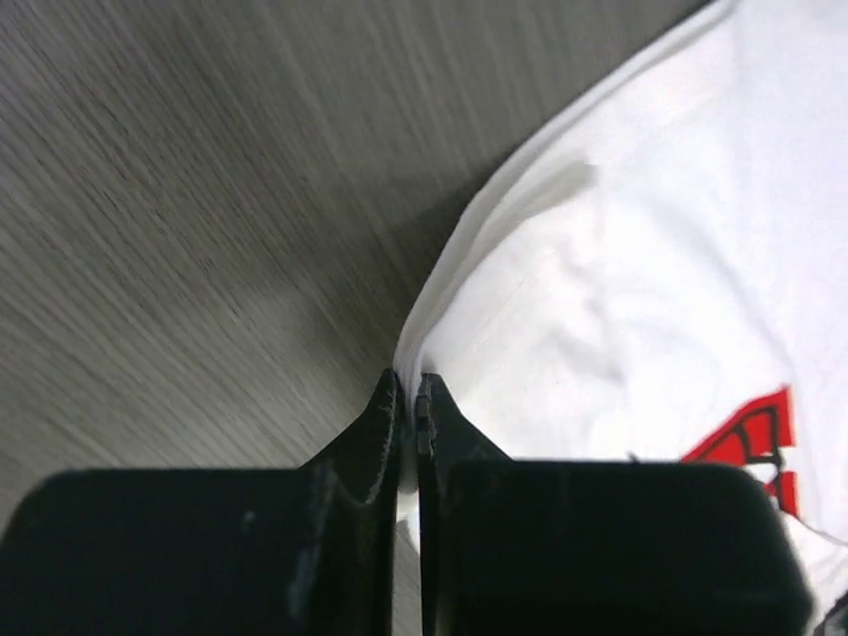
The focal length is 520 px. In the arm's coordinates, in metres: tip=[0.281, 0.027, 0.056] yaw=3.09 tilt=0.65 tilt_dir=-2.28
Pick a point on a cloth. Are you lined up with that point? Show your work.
Cloth: at (634, 294)
Going straight down, the gripper lands at: (364, 331)
Gap right in the image ≈ 0.128 m
Gap up in the image ≈ -0.003 m
Image right, in the arm's axes = (cos(yaw), sin(yaw)) = (cos(3.09), sin(3.09)) = (-0.999, 0.052)
Image up, in the arm's axes = (-sin(yaw), cos(yaw)) = (-0.052, -0.999)
Move = gap right * image right + gap up * image up = 0.128 * (-0.999, 0.052) + (-0.003) * (-0.052, -0.999) = (-0.128, 0.010) m
New position = tip + move = (0.281, 0.027) + (-0.128, 0.010) = (0.153, 0.037) m
Distance to move = sqrt((-0.128)^2 + 0.010^2) = 0.128 m
Lined up (within 0.02 m)? 0.128 >= 0.02, so no
